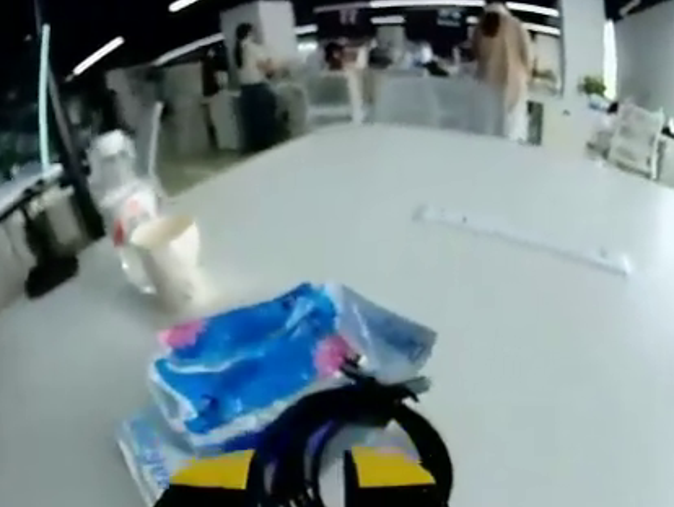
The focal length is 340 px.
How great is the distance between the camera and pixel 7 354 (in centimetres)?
24.9

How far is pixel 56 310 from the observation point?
31.8 centimetres

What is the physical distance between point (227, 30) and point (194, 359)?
4.329 metres

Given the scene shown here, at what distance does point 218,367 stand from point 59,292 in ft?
1.109

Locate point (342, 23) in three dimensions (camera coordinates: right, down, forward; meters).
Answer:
(0.143, -2.344, 2.954)

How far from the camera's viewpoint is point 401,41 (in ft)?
9.347

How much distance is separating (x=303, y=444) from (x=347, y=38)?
12.004 ft

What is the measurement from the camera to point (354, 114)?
2614mm

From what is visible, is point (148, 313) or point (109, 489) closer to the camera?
point (109, 489)

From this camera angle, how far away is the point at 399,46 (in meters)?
2.874

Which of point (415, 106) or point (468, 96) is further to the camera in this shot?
point (415, 106)

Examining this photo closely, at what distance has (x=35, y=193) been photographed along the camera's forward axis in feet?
1.203

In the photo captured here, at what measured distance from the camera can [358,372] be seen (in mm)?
201

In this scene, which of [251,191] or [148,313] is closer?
[148,313]

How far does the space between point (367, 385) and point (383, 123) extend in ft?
3.127

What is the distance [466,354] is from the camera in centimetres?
23.8

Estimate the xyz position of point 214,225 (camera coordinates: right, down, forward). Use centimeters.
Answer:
(-17.0, -4.2, 46.2)

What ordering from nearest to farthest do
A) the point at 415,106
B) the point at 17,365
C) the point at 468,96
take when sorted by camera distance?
the point at 17,365 < the point at 468,96 < the point at 415,106

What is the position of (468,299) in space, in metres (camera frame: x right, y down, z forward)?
(0.118, 0.038, 0.292)

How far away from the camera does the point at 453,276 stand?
32.3 centimetres

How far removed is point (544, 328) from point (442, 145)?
58.5cm

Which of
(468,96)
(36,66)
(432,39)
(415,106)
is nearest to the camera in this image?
(36,66)

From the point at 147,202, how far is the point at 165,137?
4.617m
